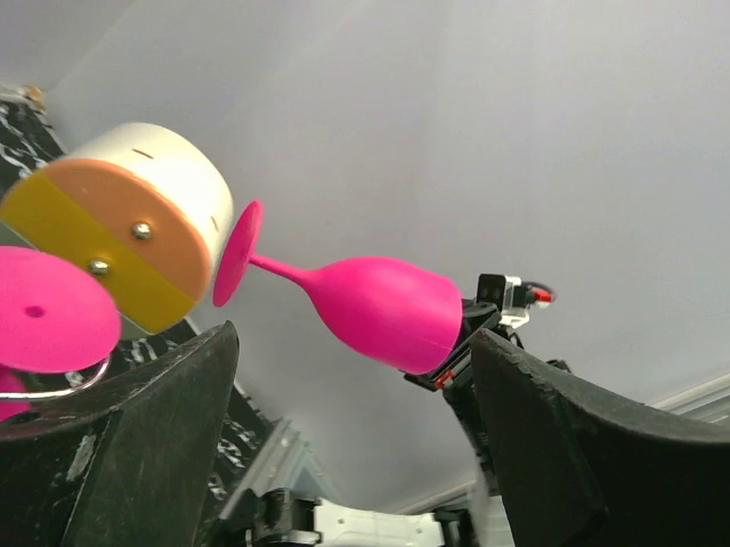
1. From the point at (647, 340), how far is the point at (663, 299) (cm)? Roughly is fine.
7 cm.
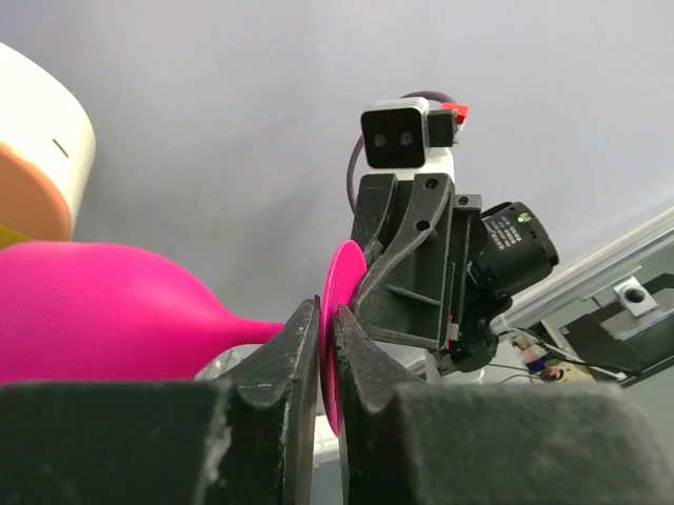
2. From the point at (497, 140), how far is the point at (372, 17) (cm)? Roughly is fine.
23 cm.
